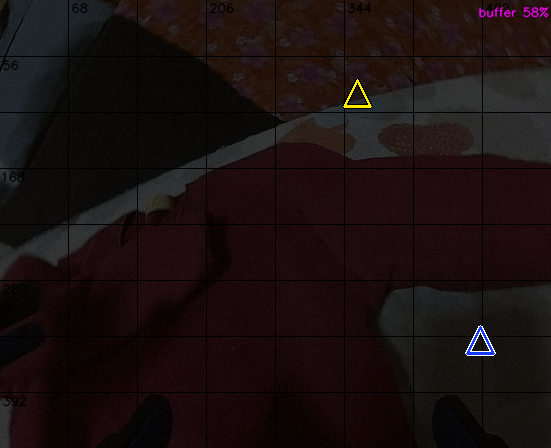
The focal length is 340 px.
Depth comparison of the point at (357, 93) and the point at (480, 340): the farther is the point at (357, 93).
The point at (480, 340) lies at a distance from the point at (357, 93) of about 0.35 metres.
